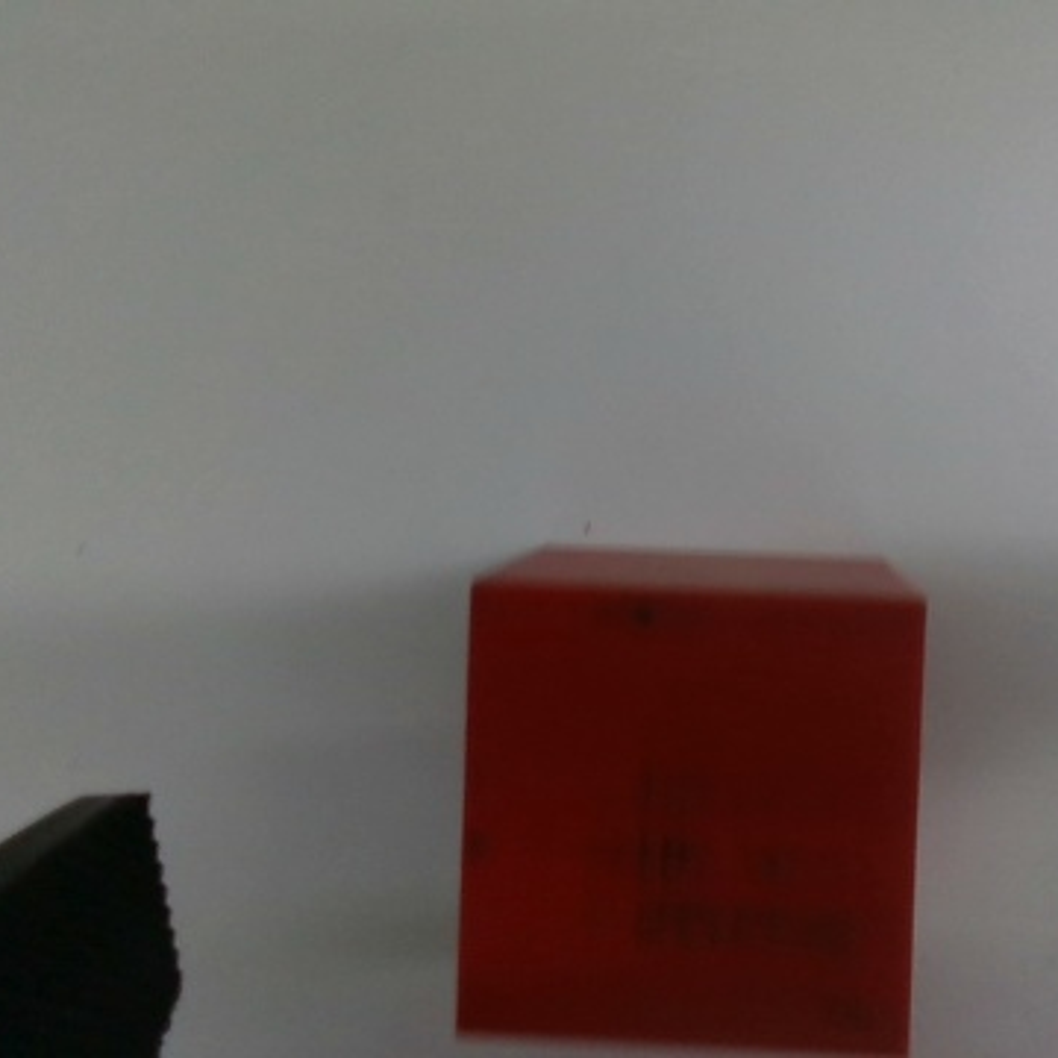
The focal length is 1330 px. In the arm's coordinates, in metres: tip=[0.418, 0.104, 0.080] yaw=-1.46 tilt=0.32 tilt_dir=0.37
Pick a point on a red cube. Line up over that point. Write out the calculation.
Red cube: at (697, 721)
Spot straight below the gripper: (750, 785)
Error right in the picture ≈ -0.006 m
Error up in the picture ≈ 0.007 m
Picture right, in the arm's axes = (cos(yaw), sin(yaw)) = (cos(-1.46), sin(-1.46)) = (0.111, -0.994)
Picture up, in the arm's axes = (-sin(yaw), cos(yaw)) = (0.994, 0.111)
Move = error right × picture right + error up × picture up = -0.006 × (0.111, -0.994) + 0.007 × (0.994, 0.111) = (0.006, 0.007) m
Target = tip + move = (0.418, 0.104) + (0.006, 0.007) = (0.424, 0.111) m
Length of the move = √(0.006² + 0.007²) = 0.009 m
Lined up before moving (within 0.02 m)? 0.009 < 0.02, so yes
